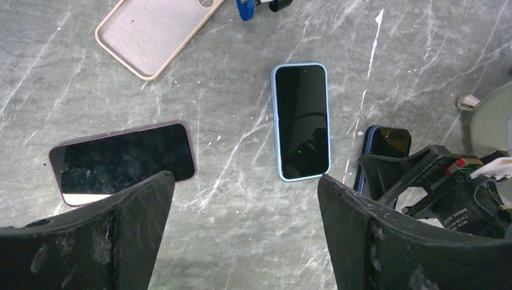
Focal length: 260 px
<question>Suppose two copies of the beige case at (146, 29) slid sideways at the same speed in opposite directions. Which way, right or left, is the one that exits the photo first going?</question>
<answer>Left.</answer>
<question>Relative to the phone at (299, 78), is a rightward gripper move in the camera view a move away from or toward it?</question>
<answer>Toward.</answer>
